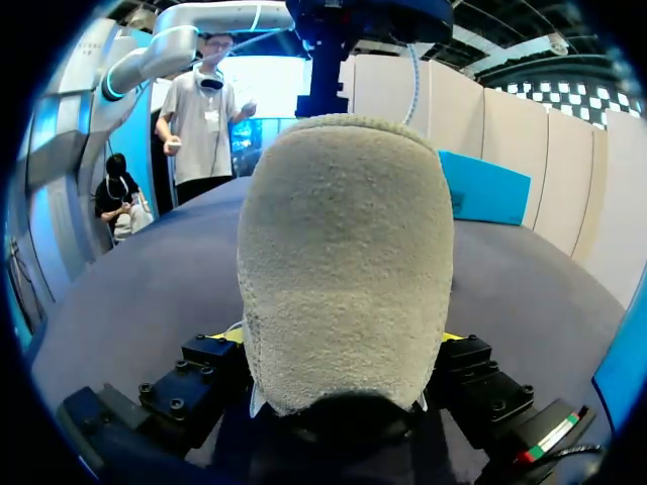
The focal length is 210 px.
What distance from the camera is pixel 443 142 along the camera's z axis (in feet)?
5.223

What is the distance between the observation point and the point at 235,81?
1262 millimetres

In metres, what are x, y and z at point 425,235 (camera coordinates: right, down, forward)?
(0.025, -0.004, 0.057)

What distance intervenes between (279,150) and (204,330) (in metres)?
0.146

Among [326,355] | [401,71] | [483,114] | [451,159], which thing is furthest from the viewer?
[483,114]

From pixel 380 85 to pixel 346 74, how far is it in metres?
0.339

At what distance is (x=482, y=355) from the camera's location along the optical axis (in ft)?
0.213

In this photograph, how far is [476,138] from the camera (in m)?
1.632

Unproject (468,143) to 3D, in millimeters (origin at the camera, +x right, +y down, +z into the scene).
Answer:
(1297, -1040, 1642)

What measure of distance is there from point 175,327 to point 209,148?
111.6cm

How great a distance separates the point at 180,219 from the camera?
356mm

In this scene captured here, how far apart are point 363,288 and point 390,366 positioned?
1.00 inches

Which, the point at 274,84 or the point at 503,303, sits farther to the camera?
the point at 274,84

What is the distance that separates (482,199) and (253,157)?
2147 mm

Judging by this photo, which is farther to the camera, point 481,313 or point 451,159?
point 451,159

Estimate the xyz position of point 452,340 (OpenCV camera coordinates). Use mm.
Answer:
(52, 41, 80)

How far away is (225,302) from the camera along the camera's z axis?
0.163 m

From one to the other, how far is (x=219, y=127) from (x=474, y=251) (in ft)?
4.168

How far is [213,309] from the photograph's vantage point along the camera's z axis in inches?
6.02

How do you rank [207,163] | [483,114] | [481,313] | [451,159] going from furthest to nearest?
[483,114] > [207,163] > [451,159] > [481,313]

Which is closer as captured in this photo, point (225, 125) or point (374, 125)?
point (374, 125)

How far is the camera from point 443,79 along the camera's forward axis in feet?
4.260

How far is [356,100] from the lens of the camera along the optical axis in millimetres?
1568
